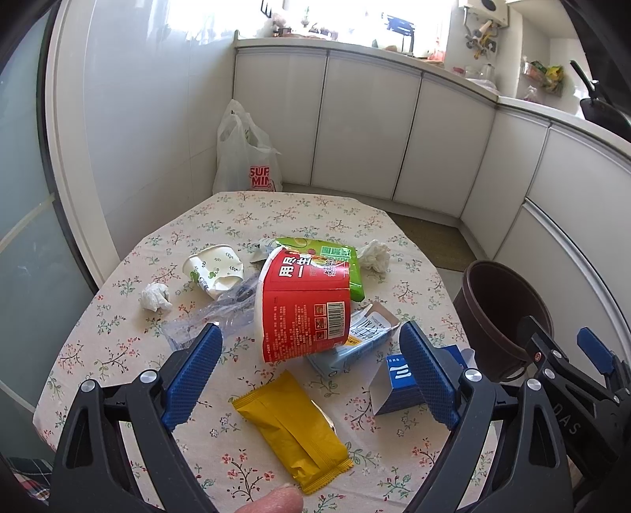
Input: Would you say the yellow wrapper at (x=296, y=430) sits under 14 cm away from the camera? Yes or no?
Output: No
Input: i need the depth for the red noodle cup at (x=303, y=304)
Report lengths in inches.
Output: 8.5 in
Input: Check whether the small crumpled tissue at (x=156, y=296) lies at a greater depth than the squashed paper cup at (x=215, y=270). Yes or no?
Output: No
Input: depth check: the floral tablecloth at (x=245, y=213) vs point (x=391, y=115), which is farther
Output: Point (x=391, y=115)
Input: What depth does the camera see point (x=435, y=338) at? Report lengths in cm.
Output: 31.5 cm
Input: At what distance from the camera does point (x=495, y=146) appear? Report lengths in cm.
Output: 76.3 cm
